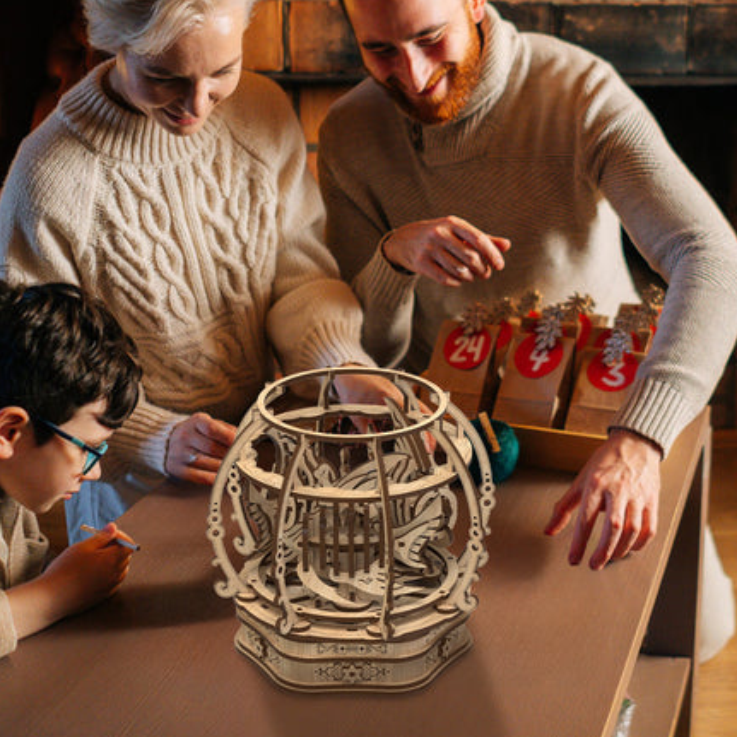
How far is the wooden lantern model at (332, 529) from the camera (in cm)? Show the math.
Edges: (365, 369), (365, 692)
Real size ≈ 27.0 cm
Size in the image = 692 - 369 = 323 px
Focal length ≈ 1060 px
Distance = focal length * real size / size in the image = 1060 * 27.0 / 323 = 88.6 cm
